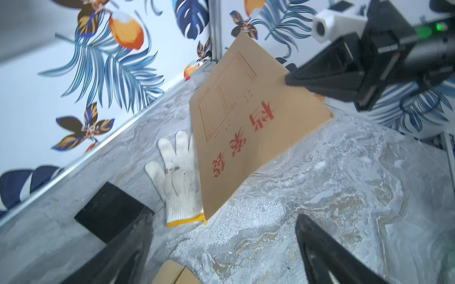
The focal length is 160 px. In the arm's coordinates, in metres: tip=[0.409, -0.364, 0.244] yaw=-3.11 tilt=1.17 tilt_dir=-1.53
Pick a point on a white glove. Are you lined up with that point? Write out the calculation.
White glove: at (177, 186)
Spot straight below the gripper: (225, 258)
Gap right in the picture ~ -0.098 m
Gap up in the picture ~ 0.113 m
Picture right, in the arm's axes = (cos(yaw), sin(yaw)) = (cos(-3.11), sin(-3.11)) = (-1.000, -0.032)
Picture up, in the arm's axes = (-sin(yaw), cos(yaw)) = (0.032, -1.000)
Move = gap right * picture right + gap up * picture up = -0.098 * (-1.000, -0.032) + 0.113 * (0.032, -1.000) = (0.102, -0.110) m
Target = tip + move = (0.409, -0.364) + (0.102, -0.110) = (0.511, -0.474) m
Length of the move = sqrt(0.102**2 + (-0.110)**2) = 0.150 m
Lined up (within 0.02 m)? 0.150 >= 0.02, so no
